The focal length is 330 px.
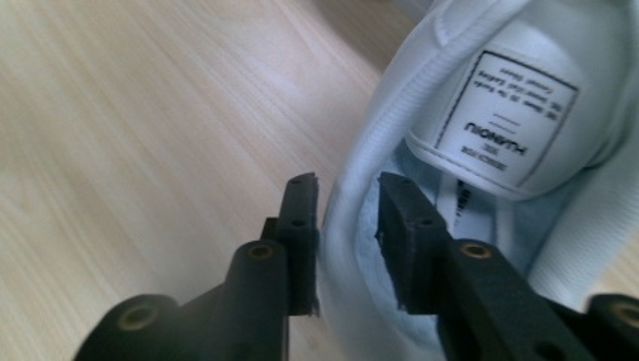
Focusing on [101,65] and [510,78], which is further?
[101,65]

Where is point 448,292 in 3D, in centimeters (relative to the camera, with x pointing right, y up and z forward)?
(2.8, -2.4, 7.0)

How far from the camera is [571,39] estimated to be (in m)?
0.11

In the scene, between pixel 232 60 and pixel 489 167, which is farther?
pixel 232 60

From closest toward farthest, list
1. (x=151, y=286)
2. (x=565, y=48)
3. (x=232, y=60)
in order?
(x=565, y=48)
(x=151, y=286)
(x=232, y=60)

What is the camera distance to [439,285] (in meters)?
0.07

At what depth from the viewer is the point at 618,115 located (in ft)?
0.37

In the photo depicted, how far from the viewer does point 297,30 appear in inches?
8.10

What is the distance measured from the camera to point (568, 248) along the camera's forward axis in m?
0.10

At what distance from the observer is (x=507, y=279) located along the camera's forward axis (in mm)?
60

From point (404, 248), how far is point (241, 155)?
135 mm

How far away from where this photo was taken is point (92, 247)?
185mm

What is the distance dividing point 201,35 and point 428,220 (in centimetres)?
19.4

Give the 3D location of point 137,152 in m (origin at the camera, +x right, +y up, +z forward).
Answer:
(-0.108, 0.016, 0.195)

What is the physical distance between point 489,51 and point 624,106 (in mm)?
50

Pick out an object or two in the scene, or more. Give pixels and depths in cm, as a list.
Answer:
- wooden table [136,113]: 20.0 cm
- white sneaker [483,136]: 11.8 cm

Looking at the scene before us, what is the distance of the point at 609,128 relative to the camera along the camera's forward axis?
114 mm

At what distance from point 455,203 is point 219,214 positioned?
0.408 feet
